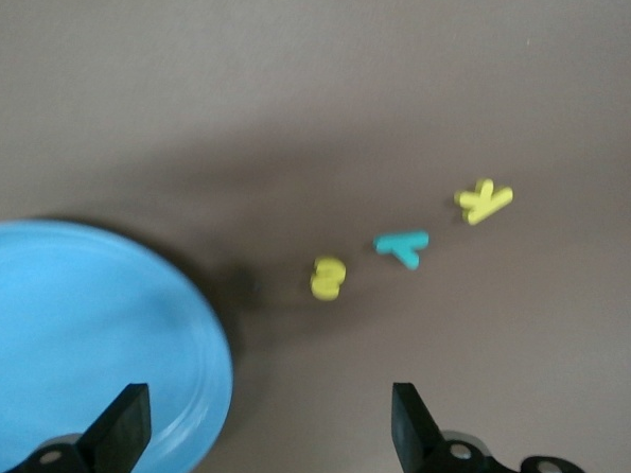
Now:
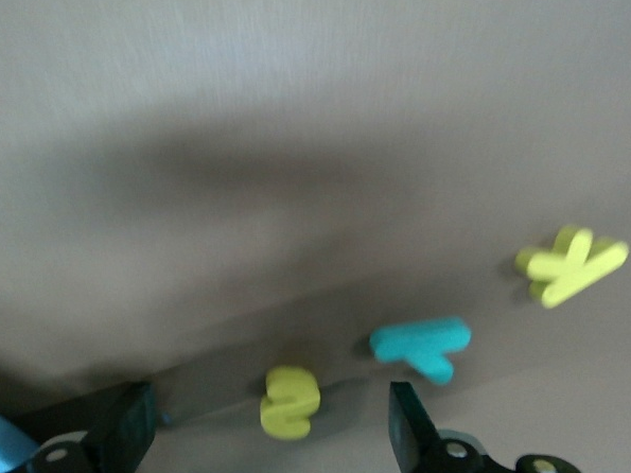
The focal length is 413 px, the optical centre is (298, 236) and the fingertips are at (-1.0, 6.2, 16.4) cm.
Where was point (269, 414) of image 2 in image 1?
[317, 283]
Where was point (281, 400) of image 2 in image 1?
[323, 275]
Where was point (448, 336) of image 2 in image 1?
[416, 240]
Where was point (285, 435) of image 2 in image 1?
[325, 296]
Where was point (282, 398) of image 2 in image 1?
[324, 273]
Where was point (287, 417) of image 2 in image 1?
[327, 286]
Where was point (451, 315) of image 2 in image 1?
[418, 228]
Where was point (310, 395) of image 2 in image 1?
[340, 271]
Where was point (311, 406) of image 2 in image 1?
[340, 279]
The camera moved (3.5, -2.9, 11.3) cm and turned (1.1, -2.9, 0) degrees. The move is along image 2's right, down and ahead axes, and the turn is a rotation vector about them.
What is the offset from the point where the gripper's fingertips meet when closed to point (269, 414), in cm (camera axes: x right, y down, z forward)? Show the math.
In image 1: (317, 283)
Lens distortion: small
Without the rotation = (317, 283) rotated by (-1.1, 2.9, 0) degrees = (338, 291)
Shift in y = 291 - 414 = -123 px
Pixels from centre = 291 - 236 = 55 px
Depth = (focal length * move down - pixels from centre * move ahead) / shift = (413 * (-2.9) - 55 * 11.3) / (-123) = (-1197.7 - 621.5) / (-123) = -1819.2 / (-123) = 14.8 cm
Right of the camera = (x - centre x) * depth / focal length = (269 - 298) * 14.8 / 413 = -1.0 cm
Down from the camera = (y - centre y) * depth / focal length = (414 - 236) * 14.8 / 413 = 6.4 cm
Offset = (right, down, depth) - fingertips = (-1.0, 6.4, 14.8) - (-1.0, 6.2, 16.4) = (0.0, 0.2, -1.6) cm
Between the fingers? yes
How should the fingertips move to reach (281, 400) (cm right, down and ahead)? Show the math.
In image 1: (323, 275)
Lens distortion: small
Without the rotation = (323, 275) rotated by (-1.1, 2.9, 0) degrees = (344, 283)
Shift in y = 283 - 400 = -117 px
Pixels from centre = 283 - 236 = 47 px
Depth = (focal length * move down - pixels from centre * move ahead) / shift = (413 * (-2.9) - 47 * 11.3) / (-117) = (-1197.7 - 531.1) / (-117) = -1728.8 / (-117) = 14.8 cm
Right of the camera = (x - centre x) * depth / focal length = (281 - 298) * 14.8 / 413 = -0.6 cm
Down from the camera = (y - centre y) * depth / focal length = (400 - 236) * 14.8 / 413 = 5.9 cm
Offset = (right, down, depth) - fingertips = (-0.6, 5.9, 14.8) - (-1.0, 6.2, 16.4) = (0.4, -0.3, -1.6) cm
Between the fingers? yes
